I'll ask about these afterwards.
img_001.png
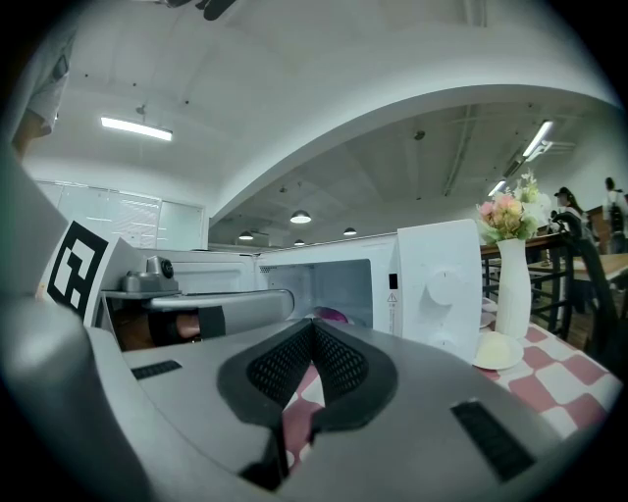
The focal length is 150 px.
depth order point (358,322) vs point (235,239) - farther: Point (235,239).
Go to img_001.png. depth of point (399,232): 0.17 m.
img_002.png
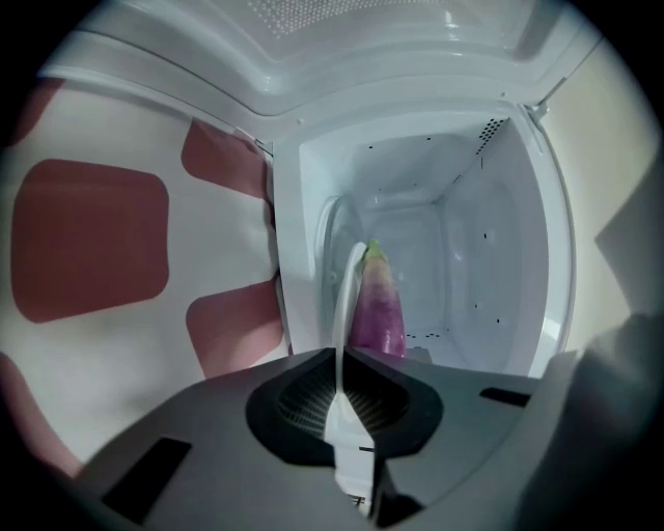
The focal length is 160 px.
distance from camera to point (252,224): 0.12 m.
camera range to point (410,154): 0.16 m.
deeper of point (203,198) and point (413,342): Point (413,342).
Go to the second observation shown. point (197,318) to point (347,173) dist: 0.22 m.
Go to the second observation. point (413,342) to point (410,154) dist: 0.32 m.
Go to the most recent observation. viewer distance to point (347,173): 0.19 m.
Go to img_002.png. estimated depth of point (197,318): 0.07 m.
